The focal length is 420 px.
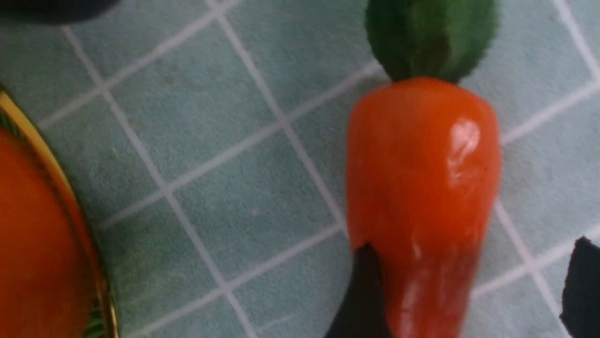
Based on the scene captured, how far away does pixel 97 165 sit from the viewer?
0.507ft

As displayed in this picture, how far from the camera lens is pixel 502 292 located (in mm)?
149

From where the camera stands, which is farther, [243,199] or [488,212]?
[243,199]

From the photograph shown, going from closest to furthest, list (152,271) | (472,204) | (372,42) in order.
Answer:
(472,204)
(372,42)
(152,271)

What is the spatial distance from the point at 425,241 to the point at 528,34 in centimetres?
8.0

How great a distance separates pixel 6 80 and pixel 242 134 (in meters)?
0.087

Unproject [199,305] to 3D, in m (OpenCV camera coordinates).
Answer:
(-0.041, 0.048, 0.158)

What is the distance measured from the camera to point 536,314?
14.9cm

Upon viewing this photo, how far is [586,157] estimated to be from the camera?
5.57 inches

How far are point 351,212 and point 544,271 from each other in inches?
2.98

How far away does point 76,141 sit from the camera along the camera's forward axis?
15.4 centimetres

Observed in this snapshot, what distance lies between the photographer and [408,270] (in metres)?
0.112

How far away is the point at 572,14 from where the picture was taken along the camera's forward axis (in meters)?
0.137

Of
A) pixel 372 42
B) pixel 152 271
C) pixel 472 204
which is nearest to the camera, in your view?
pixel 472 204

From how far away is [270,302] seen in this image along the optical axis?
6.15 inches

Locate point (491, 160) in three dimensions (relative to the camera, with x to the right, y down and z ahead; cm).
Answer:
(4.7, -0.4, 11.2)

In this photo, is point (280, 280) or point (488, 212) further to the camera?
point (280, 280)

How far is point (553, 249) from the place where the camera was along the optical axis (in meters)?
0.146

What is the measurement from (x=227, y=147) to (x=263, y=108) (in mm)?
19

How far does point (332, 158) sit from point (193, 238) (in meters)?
0.059

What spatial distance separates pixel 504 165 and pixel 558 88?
0.097 feet

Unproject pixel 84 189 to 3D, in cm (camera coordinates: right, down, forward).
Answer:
(-8.2, 0.5, 15.6)

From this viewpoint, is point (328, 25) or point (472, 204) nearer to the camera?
point (472, 204)
